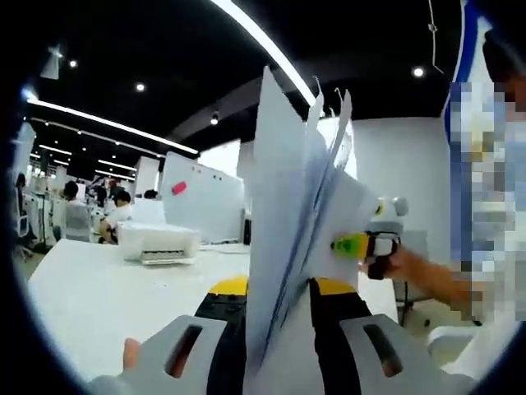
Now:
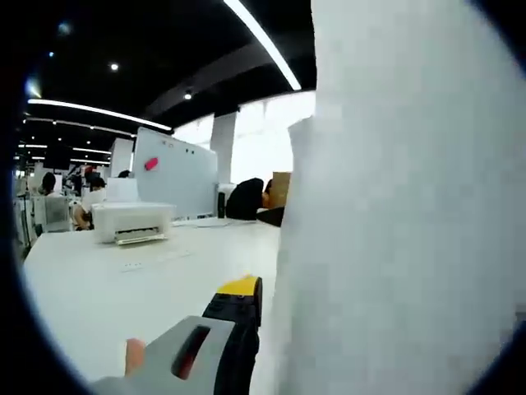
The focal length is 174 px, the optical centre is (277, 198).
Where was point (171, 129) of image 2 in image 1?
[197, 153]
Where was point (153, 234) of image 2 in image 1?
[179, 258]
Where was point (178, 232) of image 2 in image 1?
[204, 257]
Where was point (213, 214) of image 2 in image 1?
[239, 240]
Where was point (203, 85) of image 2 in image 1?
[229, 111]
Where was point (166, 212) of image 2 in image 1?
[193, 238]
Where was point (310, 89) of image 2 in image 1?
[333, 116]
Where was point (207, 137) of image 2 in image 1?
[234, 163]
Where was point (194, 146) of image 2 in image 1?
[221, 172]
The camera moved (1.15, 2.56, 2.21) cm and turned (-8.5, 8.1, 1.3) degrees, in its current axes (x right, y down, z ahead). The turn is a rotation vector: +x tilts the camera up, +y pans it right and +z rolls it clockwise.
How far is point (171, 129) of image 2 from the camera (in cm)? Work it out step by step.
In image 1: (197, 153)
Lens distortion: too large to triangulate
Estimated depth ≈ 392.2 cm
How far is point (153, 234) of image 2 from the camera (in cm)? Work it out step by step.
In image 1: (179, 258)
Lens distortion: too large to triangulate
Estimated depth ≈ 61.6 cm
